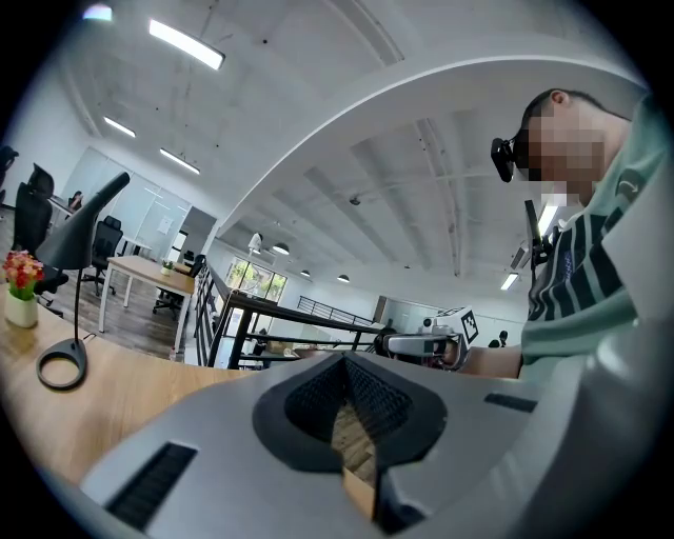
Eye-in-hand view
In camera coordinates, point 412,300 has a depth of 5.80 m.
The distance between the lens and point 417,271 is 5.98 m.
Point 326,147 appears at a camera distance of 0.94 m.
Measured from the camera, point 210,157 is 3.10 m away.
